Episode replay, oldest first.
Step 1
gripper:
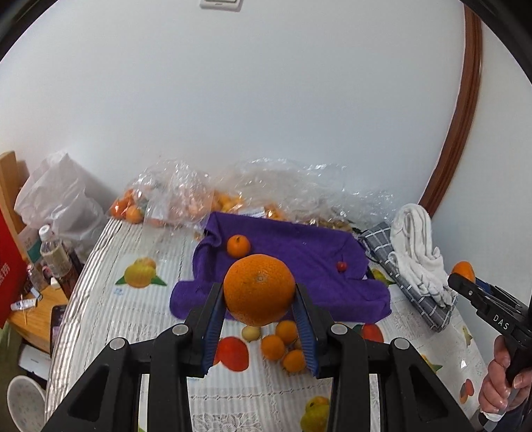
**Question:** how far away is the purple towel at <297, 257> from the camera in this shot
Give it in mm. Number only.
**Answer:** 420

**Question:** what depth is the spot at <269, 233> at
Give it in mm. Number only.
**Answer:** 450

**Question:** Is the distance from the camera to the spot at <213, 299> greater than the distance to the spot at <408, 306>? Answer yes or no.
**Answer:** No.

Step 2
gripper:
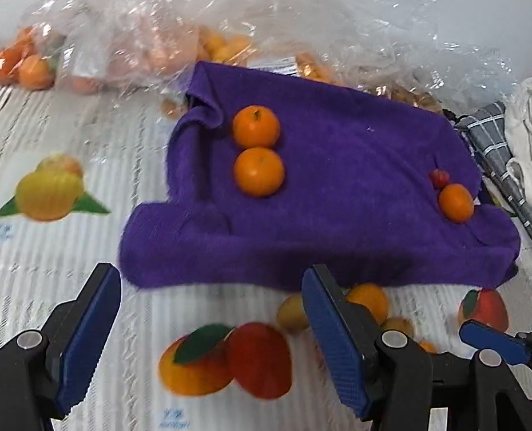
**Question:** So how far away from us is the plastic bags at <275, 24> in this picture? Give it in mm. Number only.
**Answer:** 345

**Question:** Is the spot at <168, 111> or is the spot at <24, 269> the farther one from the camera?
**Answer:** spot at <168, 111>

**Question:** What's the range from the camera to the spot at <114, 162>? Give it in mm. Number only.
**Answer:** 263

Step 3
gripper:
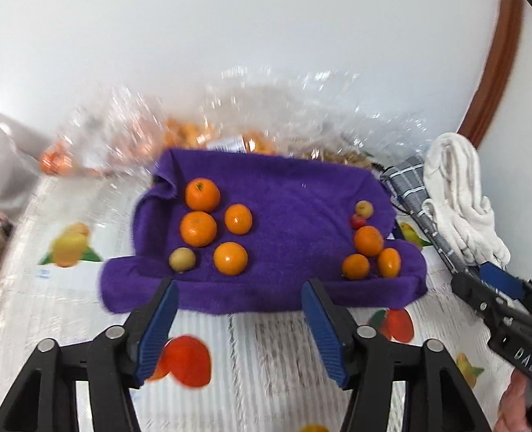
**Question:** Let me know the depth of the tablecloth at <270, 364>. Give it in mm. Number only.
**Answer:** 205

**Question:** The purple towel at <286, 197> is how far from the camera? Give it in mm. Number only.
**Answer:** 352

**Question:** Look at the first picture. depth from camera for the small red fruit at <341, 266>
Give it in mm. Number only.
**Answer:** 404

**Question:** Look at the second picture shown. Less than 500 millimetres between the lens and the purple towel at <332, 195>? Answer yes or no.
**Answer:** Yes.

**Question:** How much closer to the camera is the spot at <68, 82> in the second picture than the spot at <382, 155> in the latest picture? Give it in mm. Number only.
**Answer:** 244

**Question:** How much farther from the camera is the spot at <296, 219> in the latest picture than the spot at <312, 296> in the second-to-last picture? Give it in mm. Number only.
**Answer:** 224

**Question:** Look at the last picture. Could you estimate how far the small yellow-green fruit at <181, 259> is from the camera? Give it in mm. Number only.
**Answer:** 235

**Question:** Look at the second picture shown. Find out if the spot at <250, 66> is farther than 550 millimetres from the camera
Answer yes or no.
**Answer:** No.

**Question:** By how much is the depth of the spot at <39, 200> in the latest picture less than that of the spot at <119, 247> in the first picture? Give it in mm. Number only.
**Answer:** 71

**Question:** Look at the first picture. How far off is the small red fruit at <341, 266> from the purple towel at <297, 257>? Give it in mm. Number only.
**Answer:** 92

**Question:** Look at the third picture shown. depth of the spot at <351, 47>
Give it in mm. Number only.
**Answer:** 356

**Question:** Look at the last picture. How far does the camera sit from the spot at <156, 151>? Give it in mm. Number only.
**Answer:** 310

